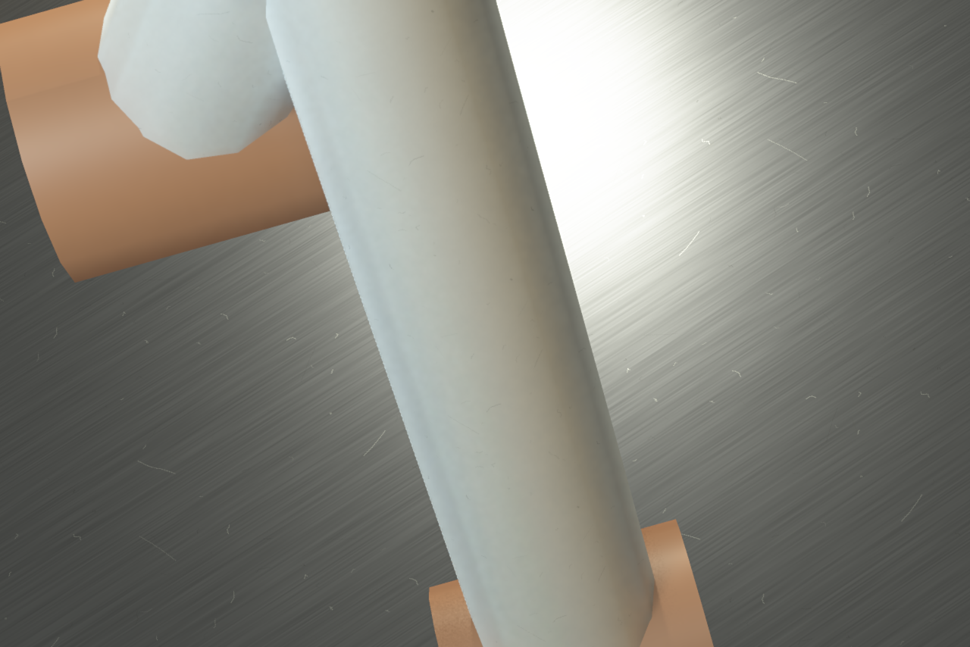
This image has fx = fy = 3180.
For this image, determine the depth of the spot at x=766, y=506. Approx. 62.2 inches.
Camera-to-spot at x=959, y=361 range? Approx. 63.1 inches.
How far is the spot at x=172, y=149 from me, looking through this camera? Approx. 44.2 inches.
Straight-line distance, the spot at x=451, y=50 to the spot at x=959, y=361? Approx. 24.5 inches.
